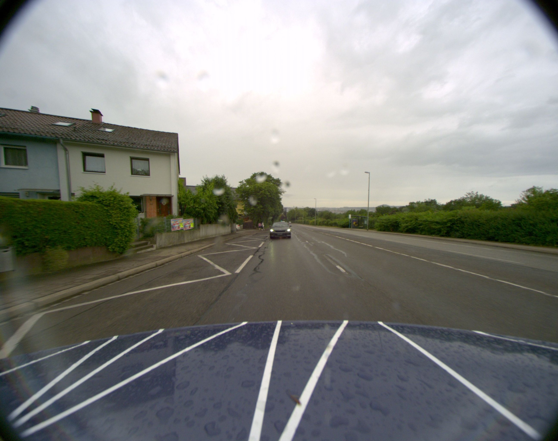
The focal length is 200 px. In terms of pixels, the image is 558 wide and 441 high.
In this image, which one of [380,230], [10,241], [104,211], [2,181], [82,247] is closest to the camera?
[10,241]

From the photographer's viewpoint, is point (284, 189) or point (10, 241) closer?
point (10, 241)

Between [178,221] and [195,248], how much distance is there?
8.02 feet

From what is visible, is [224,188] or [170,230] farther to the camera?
[224,188]

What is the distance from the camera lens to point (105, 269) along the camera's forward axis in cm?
653

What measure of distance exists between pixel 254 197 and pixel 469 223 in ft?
87.0

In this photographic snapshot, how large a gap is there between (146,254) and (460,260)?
1377 centimetres

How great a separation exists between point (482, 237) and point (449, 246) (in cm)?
637

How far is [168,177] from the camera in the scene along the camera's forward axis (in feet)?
48.2

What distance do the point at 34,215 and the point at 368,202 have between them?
3692 cm

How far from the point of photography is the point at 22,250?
196 inches

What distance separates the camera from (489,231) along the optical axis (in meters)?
15.1

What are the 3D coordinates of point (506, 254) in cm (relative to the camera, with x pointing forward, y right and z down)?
(966, 1114, 157)

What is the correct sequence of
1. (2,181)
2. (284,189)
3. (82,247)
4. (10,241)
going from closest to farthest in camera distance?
(10,241)
(82,247)
(2,181)
(284,189)

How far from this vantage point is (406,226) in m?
25.3

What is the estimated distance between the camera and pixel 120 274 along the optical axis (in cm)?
593

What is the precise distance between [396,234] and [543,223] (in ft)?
42.5

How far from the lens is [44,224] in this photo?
535cm

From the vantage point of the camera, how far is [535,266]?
23.2ft

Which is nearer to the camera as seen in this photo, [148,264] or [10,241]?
[10,241]

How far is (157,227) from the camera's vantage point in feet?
34.3

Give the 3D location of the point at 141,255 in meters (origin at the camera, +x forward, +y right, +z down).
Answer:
(9.18, -6.47, 1.52)

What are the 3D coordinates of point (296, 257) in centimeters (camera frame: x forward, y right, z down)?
(876, 74, 155)
